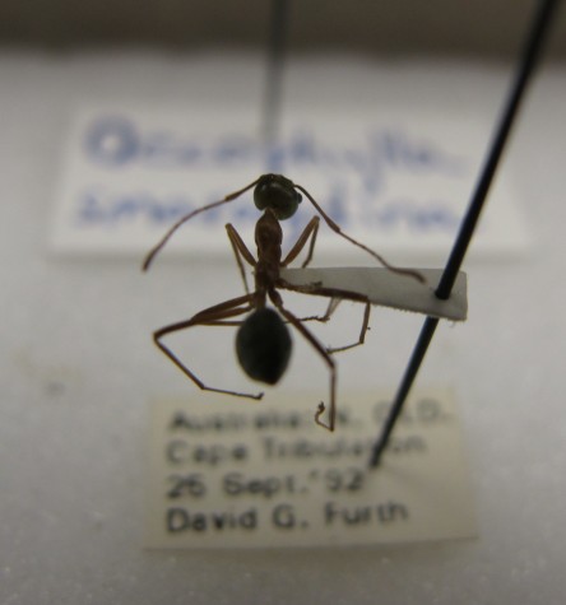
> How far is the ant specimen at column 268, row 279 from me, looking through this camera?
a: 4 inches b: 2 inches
b
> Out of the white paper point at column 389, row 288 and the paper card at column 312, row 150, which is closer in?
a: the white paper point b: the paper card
a
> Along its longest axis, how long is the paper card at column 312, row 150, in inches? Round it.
1 inch
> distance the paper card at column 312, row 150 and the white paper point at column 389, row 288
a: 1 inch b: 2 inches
a
